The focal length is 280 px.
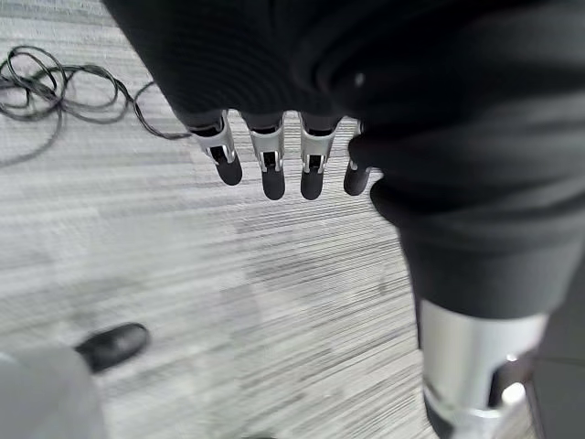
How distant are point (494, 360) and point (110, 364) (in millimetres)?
528

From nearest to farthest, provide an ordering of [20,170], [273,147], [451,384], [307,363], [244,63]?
1. [244,63]
2. [451,384]
3. [273,147]
4. [20,170]
5. [307,363]

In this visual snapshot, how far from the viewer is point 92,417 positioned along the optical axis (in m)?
0.318

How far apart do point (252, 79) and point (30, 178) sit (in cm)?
58.1

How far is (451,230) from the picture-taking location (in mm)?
63

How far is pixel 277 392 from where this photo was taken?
59.0 cm

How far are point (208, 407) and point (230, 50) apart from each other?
23.68 inches

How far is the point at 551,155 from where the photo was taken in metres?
0.051

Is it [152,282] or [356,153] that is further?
[152,282]

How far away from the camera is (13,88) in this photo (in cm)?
46.4

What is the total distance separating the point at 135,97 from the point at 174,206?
0.225m

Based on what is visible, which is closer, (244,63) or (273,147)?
(244,63)

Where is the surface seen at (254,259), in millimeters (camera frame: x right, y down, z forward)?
(-96, 47, 608)

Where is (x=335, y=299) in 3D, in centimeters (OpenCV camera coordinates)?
(8.9, 15.0, 68.9)

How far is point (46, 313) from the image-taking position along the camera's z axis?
1.464ft

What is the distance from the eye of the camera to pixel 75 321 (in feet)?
1.510

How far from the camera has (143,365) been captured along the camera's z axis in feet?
1.612

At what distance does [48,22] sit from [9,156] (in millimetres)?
266

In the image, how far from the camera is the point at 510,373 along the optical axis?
3.19 inches

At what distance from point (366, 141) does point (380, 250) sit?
746 millimetres

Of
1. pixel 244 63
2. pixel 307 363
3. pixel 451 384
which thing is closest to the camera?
pixel 244 63

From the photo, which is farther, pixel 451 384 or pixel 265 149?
pixel 265 149

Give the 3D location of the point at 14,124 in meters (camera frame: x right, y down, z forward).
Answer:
(-0.469, -0.186, 0.462)
